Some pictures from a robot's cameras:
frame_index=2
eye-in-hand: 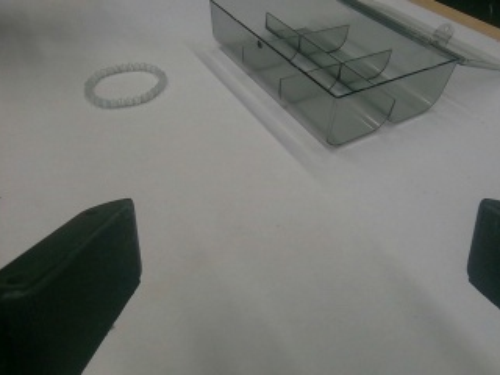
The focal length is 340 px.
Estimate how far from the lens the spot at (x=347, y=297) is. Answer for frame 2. The distance between the lens and the spot at (x=347, y=297) is 16.6 cm.
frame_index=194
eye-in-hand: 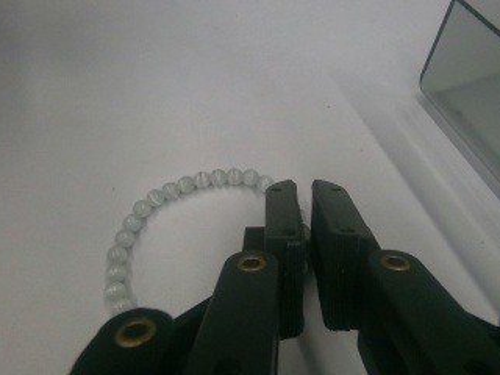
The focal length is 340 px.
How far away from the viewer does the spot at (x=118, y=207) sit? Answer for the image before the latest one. From the lens, the spot at (x=118, y=207) is about 8.2 cm away.
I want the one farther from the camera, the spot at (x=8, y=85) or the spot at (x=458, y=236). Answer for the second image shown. Seen from the camera, of the spot at (x=8, y=85) and the spot at (x=458, y=236) the further one is the spot at (x=8, y=85).
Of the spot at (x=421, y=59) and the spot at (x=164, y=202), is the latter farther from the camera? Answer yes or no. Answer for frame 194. no
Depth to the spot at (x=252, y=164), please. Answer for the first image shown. The camera is separated from the spot at (x=252, y=164) by 22.9 cm.
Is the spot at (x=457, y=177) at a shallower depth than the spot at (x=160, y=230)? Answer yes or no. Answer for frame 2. no
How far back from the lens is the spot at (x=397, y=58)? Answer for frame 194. By my estimate, the spot at (x=397, y=58) is 15.5 cm from the camera.
